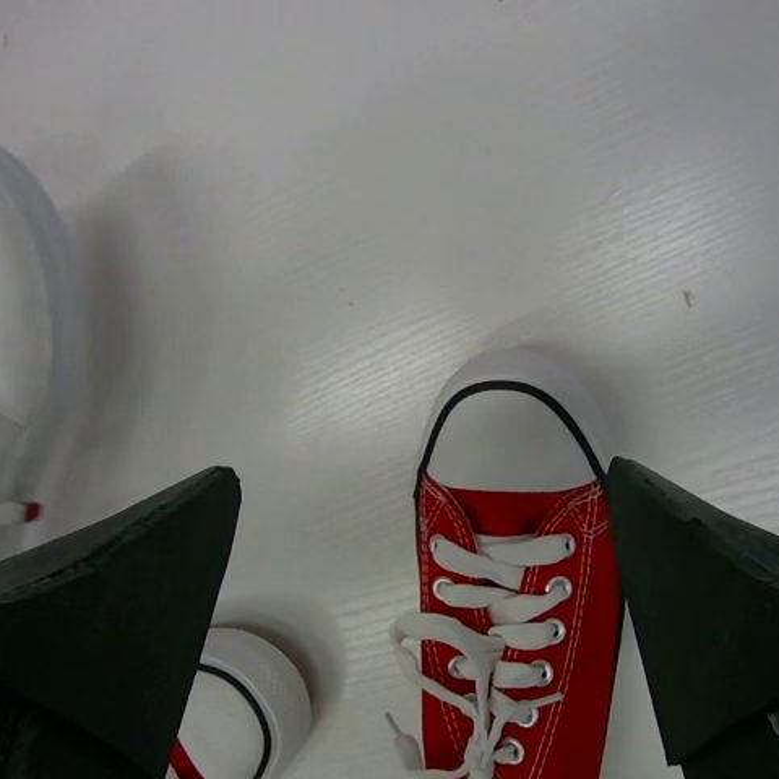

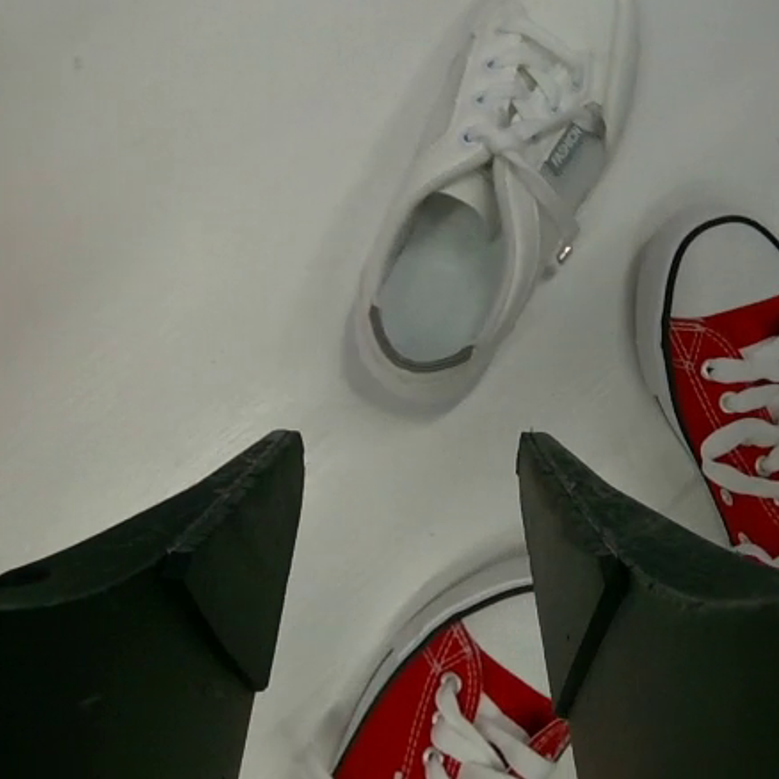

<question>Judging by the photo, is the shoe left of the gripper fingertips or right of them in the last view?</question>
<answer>right</answer>
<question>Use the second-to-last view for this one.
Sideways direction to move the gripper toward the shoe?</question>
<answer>left</answer>
